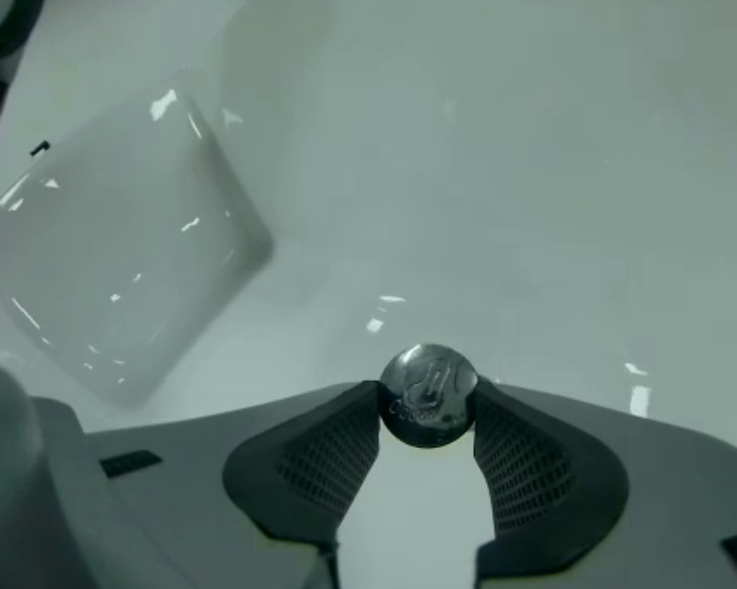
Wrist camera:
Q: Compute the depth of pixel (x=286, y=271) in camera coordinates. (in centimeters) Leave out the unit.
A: 52.9
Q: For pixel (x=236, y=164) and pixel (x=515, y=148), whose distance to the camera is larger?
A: pixel (x=236, y=164)
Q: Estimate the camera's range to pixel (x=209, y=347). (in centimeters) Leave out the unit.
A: 48.2
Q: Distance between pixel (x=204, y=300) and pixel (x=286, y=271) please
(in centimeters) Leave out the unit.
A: 18.8
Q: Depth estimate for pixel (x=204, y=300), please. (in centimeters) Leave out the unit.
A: 52.5
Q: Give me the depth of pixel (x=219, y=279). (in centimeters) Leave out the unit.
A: 54.1
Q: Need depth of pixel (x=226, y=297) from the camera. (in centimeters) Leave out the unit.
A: 53.0
